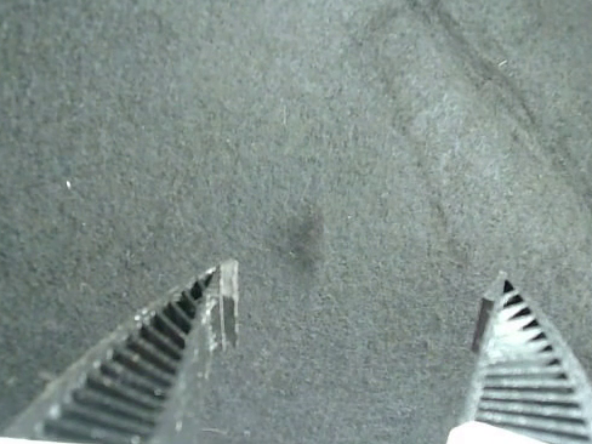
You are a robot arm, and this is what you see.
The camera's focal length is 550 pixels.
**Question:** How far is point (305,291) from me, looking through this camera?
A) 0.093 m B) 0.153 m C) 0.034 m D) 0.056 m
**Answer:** B) 0.153 m

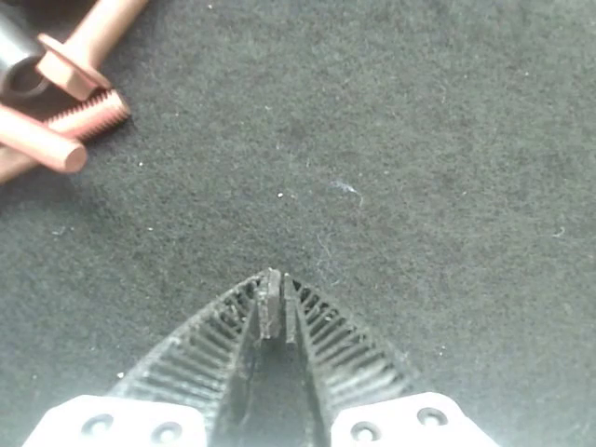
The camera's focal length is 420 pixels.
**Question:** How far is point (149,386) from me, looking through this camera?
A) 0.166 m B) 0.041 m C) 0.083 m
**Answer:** C) 0.083 m

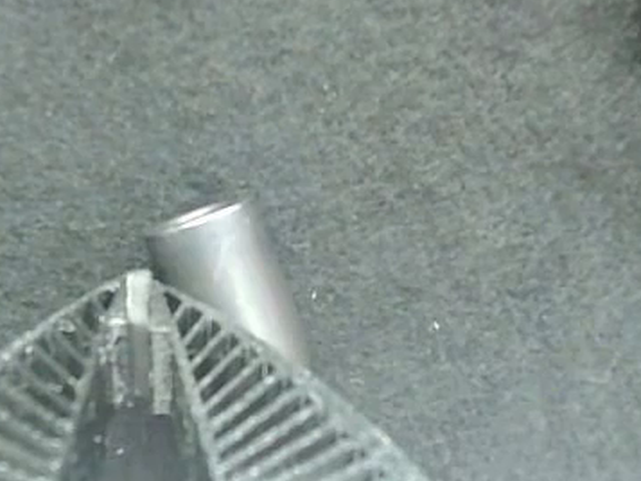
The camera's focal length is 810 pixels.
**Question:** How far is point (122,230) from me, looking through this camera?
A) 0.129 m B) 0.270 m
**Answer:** A) 0.129 m

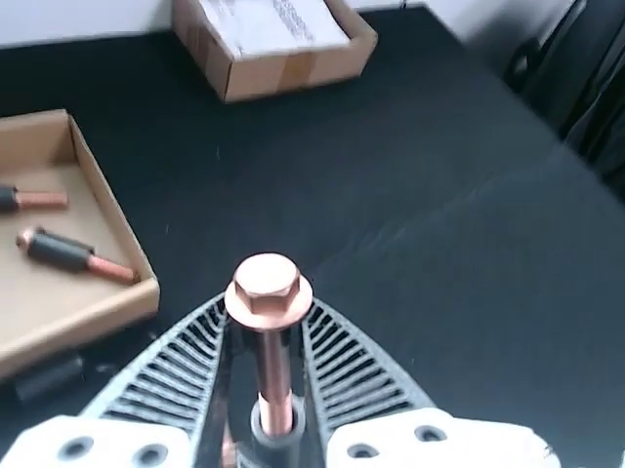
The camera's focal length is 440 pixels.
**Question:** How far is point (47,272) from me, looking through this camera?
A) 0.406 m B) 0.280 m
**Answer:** B) 0.280 m

